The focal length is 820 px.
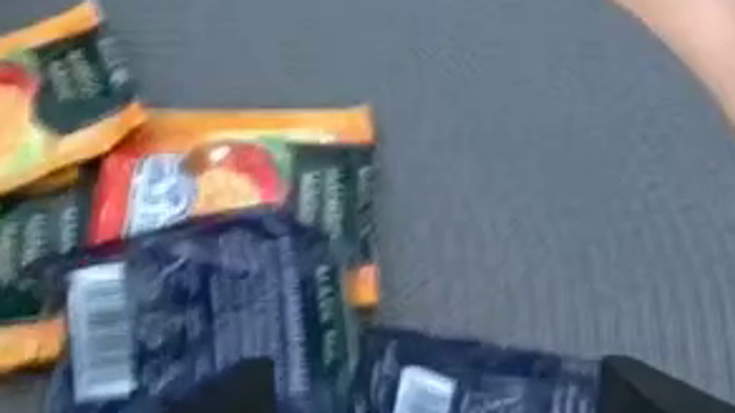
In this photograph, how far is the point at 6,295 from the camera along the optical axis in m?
0.202

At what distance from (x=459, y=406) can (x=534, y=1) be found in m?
0.147

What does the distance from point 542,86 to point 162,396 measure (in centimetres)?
14.4

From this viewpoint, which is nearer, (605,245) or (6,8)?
(605,245)

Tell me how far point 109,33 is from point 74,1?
22 millimetres

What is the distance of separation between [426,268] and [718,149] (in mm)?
95

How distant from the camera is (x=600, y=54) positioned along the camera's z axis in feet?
0.849

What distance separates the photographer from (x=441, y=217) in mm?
223

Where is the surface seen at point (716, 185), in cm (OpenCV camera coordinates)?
(9.8, -0.6, 22.9)

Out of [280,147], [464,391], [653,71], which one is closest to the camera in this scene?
[464,391]

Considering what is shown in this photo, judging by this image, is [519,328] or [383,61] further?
[383,61]

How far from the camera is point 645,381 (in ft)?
0.312

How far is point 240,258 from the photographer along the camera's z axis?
0.659 feet

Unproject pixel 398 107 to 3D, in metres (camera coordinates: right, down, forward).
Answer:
(0.009, -0.029, 0.246)

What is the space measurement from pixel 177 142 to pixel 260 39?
5.0cm

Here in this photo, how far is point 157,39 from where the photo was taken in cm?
26.2

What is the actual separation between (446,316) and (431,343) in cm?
1.1

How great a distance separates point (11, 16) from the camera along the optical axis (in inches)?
10.57

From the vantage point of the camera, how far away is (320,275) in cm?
20.3

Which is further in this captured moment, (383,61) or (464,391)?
(383,61)

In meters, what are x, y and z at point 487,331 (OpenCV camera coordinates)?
(0.030, 0.031, 0.203)

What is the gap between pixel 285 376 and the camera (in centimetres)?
18.7

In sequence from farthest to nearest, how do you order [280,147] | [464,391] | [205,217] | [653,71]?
[653,71] → [280,147] → [205,217] → [464,391]
